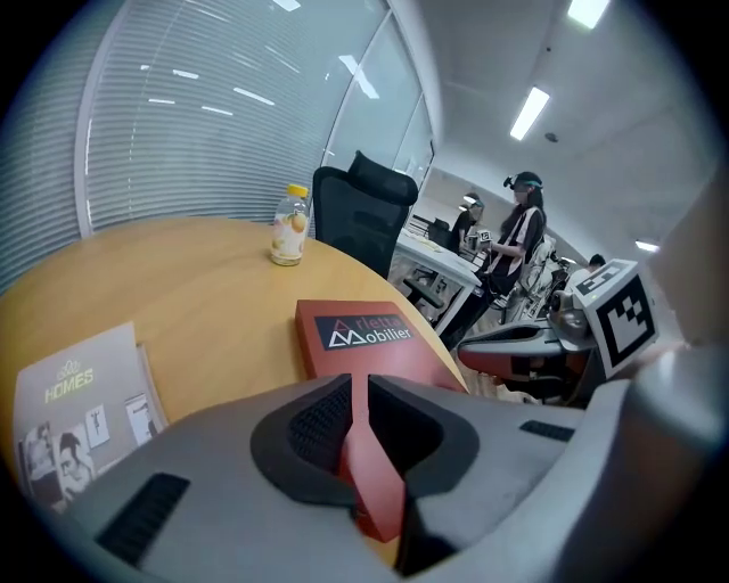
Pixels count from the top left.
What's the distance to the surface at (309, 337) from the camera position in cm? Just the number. 17.8
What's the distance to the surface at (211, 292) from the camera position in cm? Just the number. 21.9
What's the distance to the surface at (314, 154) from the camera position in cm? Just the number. 81.6
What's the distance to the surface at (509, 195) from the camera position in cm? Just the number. 258.5
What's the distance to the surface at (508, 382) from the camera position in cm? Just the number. 13.9
